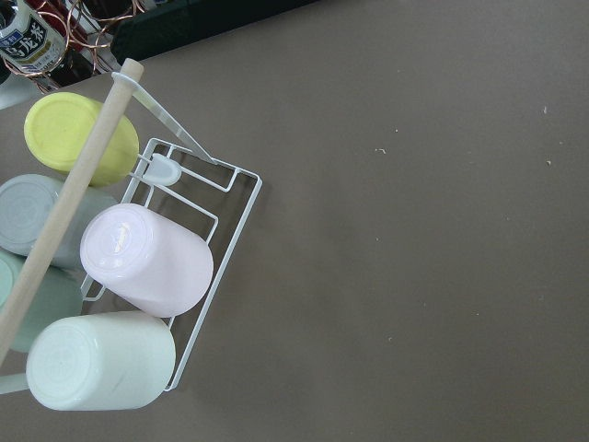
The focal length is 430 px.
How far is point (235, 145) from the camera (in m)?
0.463
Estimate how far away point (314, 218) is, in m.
0.436
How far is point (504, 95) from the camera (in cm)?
43.4
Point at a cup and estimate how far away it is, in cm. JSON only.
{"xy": [142, 255], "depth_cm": 28.1}
